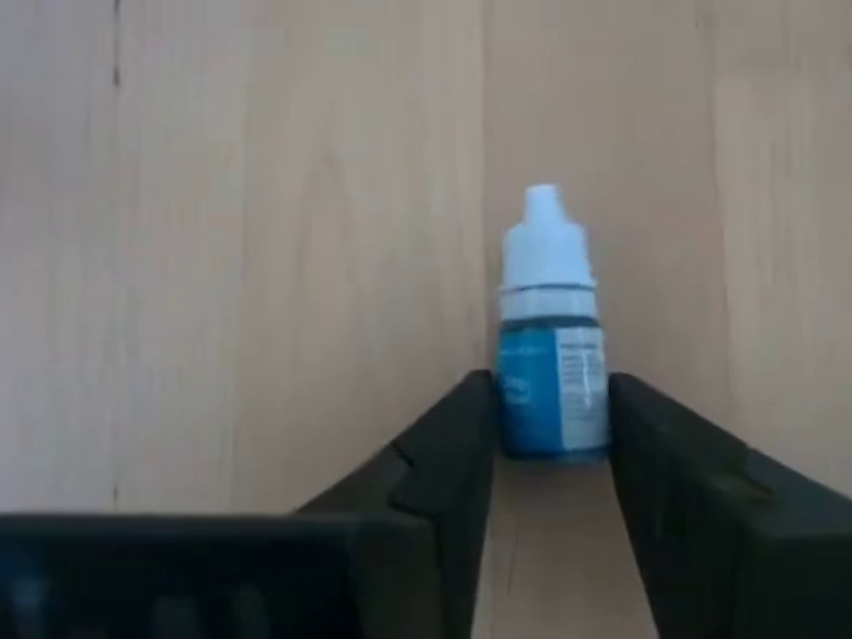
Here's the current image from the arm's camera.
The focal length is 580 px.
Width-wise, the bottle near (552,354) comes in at 1.5cm.
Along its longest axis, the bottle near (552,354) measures 4.7cm.
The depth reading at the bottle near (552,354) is 9.0cm.
